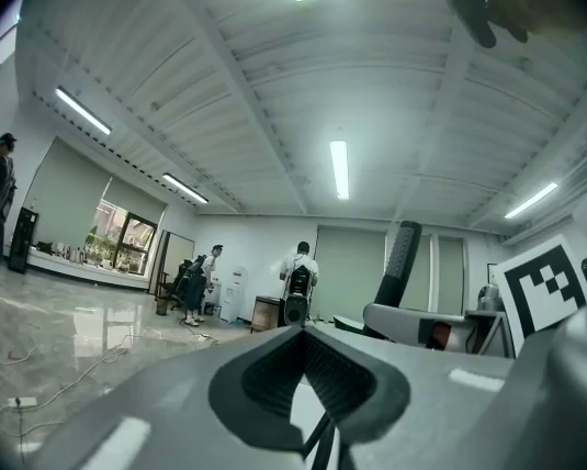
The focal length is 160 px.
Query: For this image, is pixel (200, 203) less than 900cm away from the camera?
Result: Yes
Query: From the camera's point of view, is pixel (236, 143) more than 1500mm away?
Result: Yes
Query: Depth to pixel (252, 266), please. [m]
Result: 3.996m
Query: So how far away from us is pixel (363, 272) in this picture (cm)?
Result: 338.6cm
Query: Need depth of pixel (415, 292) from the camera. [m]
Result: 2.937m
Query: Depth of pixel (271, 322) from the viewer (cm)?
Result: 301.1cm
